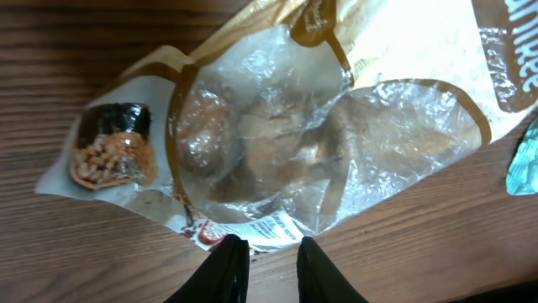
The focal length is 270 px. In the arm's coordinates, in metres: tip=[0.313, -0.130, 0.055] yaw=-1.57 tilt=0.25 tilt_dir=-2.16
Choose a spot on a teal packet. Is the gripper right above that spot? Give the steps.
Teal packet: pixel (522, 178)
Spot straight below the gripper: (252, 185)
Gap right in the picture ≈ 0.207 m
Gap up in the picture ≈ -0.047 m, after correcting for the viewing angle (in raw pixels, the point is above the landing spot)
Picture right, in the arm's axes = (cos(yaw), sin(yaw)) = (cos(-1.57), sin(-1.57)) = (0.001, -1.000)
Picture up, in the arm's axes = (-sin(yaw), cos(yaw)) = (1.000, 0.001)
Move = gap right × picture right + gap up × picture up = 0.207 × (0.001, -1.000) + (-0.047) × (1.000, 0.001) = (-0.047, -0.207) m
Goal = tip + move = (0.313, -0.130) + (-0.047, -0.207) = (0.266, -0.337) m
Length of the move = √((-0.047)² + (-0.207)²) = 0.212 m
Lined up (within 0.02 m)? 0.212 ≥ 0.02, so no
